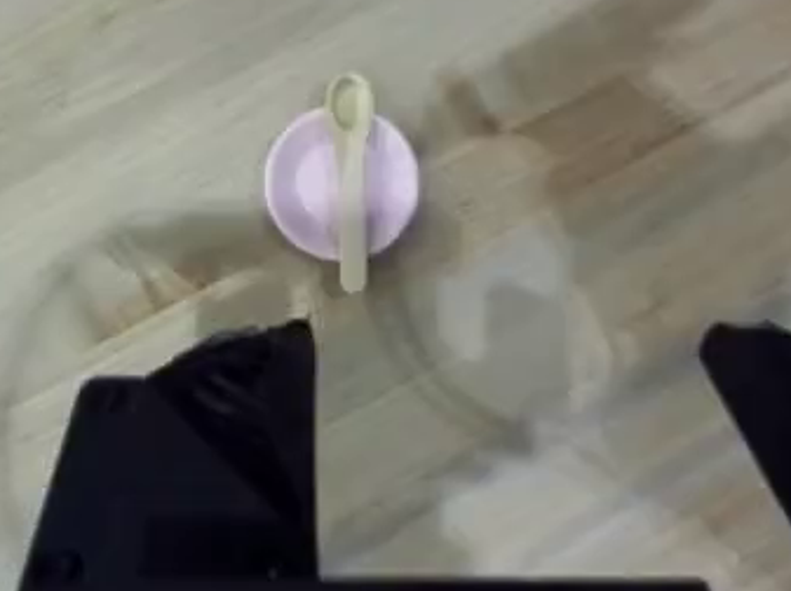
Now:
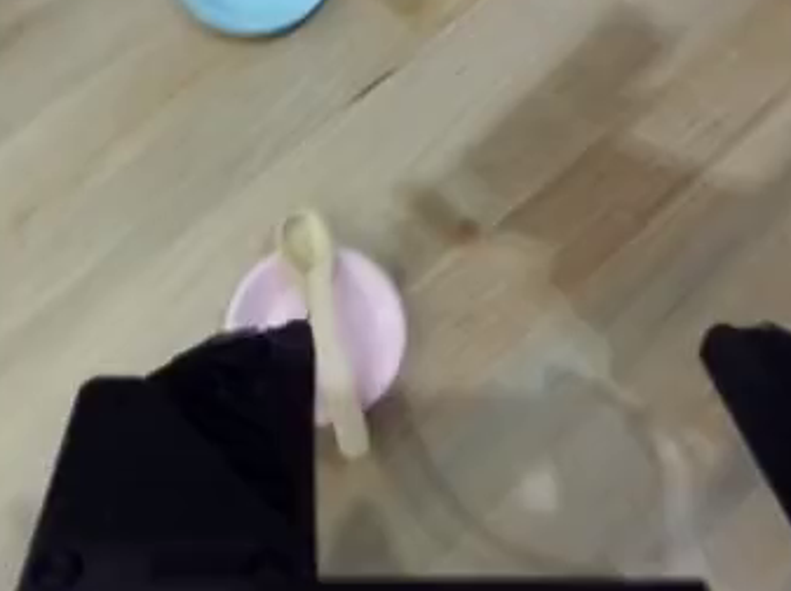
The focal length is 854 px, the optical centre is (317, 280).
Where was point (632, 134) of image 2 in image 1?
[652, 75]
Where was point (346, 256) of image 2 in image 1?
[381, 124]
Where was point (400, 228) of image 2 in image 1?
[432, 110]
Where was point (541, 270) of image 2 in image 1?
[540, 176]
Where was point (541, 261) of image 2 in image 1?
[542, 168]
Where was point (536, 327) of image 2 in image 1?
[523, 221]
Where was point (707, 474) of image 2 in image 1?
[626, 372]
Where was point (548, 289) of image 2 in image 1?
[541, 194]
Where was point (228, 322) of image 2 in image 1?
[269, 161]
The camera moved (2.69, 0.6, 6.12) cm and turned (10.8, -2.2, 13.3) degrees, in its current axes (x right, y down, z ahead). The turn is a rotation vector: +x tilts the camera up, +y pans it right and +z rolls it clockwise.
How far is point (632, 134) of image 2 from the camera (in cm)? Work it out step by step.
In image 1: (652, 75)
Lens distortion: small
With the camera's turn undone = (652, 75) rotated by (-10.8, 2.2, -13.3) degrees = (641, 164)
Parallax in y = 164 - 134 = 30 px
Pixels from centre = 164 - 280 = -116 px
Depth = (focal length * move down - pixels from centre * move ahead) / parallax = (854 * 0.6 - (-116) * 6.12) / 30 = (512.4 - (-709.92)) / 30 = 1222.32 / 30 = 40.7 cm
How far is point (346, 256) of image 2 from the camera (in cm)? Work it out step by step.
In image 1: (381, 124)
Lens distortion: small
With the camera's turn undone = (381, 124) rotated by (-10.8, 2.2, -13.3) degrees = (394, 271)
Parallax in x = 394 - 346 = 48 px
Pixels from centre = 394 - 317 = 77 px
Depth = (focal length * move right - pixels from centre * move ahead) / parallax = (854 * 2.69 - 77 * 6.12) / 48 = (2297.26 - 471.24) / 48 = 1826.02 / 48 = 38.0 cm
